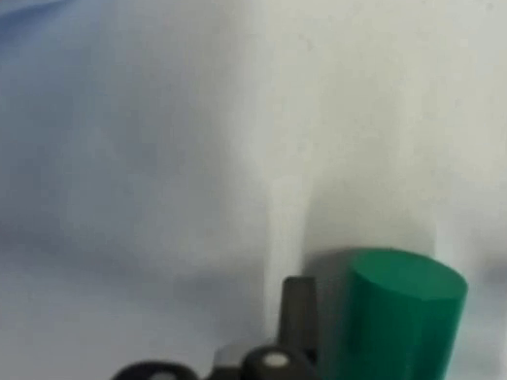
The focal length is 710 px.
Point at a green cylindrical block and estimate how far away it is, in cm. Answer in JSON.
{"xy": [402, 289], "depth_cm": 16.2}
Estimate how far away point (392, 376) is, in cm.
16.7
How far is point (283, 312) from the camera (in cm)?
14.3
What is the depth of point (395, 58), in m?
0.170
